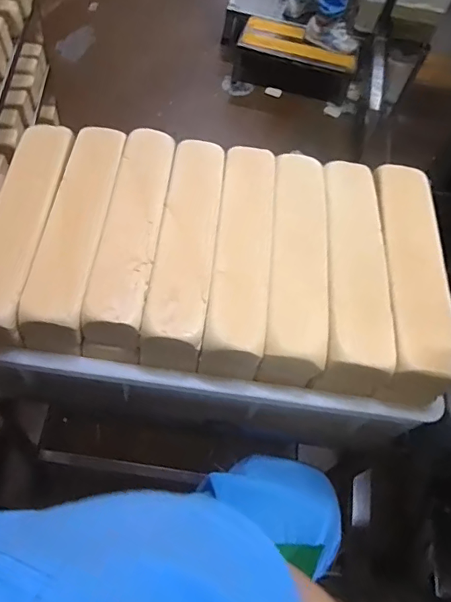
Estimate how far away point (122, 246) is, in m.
0.615
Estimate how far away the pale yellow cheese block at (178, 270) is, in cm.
65.4
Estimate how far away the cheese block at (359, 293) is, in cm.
64.7
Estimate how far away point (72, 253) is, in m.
0.616
